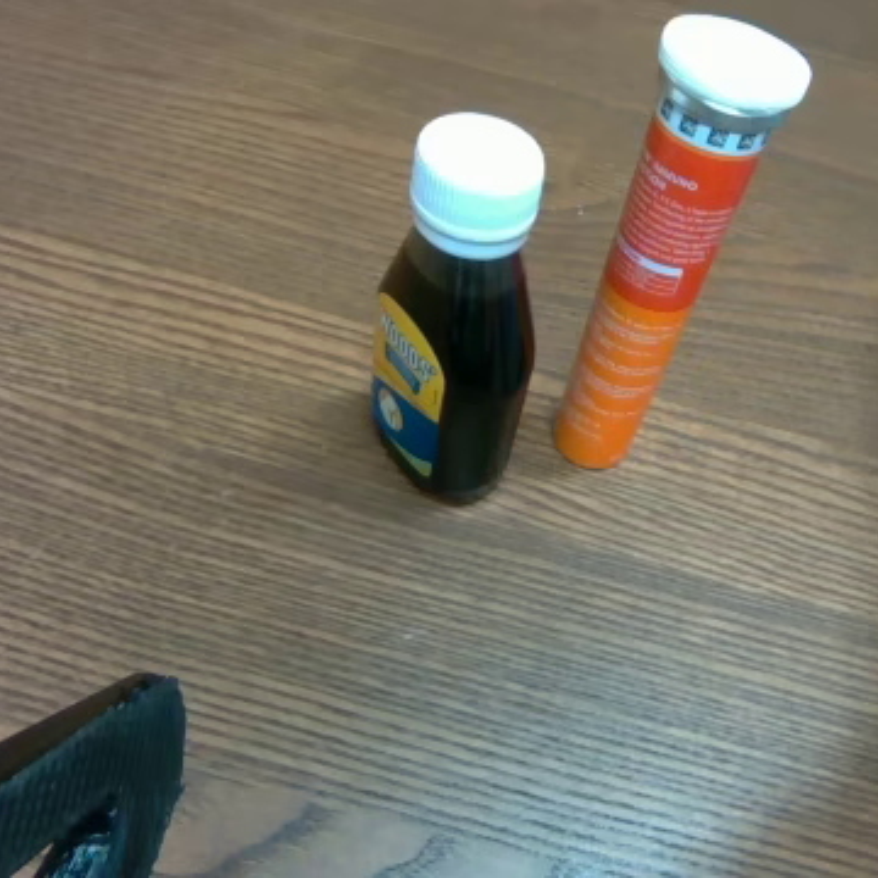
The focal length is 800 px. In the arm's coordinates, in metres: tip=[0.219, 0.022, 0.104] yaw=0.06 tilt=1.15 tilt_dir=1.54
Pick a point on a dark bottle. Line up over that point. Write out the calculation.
Dark bottle: at (454, 328)
Spot straight below the gripper: below the image
Error right in the image ~ -0.016 m
Error up in the image ~ 0.114 m
Image right, in the arm's axes = (cos(yaw), sin(yaw)) = (cos(0.06), sin(0.06)) = (0.998, 0.060)
Image up, in the arm's axes = (-sin(yaw), cos(yaw)) = (-0.060, 0.998)
Move = error right * image right + error up * image up = -0.016 * (0.998, 0.060) + 0.114 * (-0.060, 0.998) = (-0.023, 0.113) m
Goal = tip + move = (0.219, 0.022) + (-0.023, 0.113) = (0.196, 0.135) m
Distance to move = sqrt((-0.023)**2 + 0.113**2) = 0.115 m
Lined up already (within 0.02 m)? 0.115 >= 0.02, so no
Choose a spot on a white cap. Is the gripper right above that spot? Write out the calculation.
White cap: at (476, 179)
Spot straight below the gripper: below the image
Error right in the image ~ -0.017 m
Error up in the image ~ 0.119 m
Image right, in the arm's axes = (cos(yaw), sin(yaw)) = (cos(0.06), sin(0.06)) = (0.998, 0.060)
Image up, in the arm's axes = (-sin(yaw), cos(yaw)) = (-0.060, 0.998)
Move = error right * image right + error up * image up = -0.017 * (0.998, 0.060) + 0.119 * (-0.060, 0.998) = (-0.024, 0.118) m
Goal = tip + move = (0.219, 0.022) + (-0.024, 0.118) = (0.195, 0.140) m
Distance to move = sqrt((-0.024)**2 + 0.118**2) = 0.120 m
Lined up (within 0.02 m)? 0.120 >= 0.02, so no
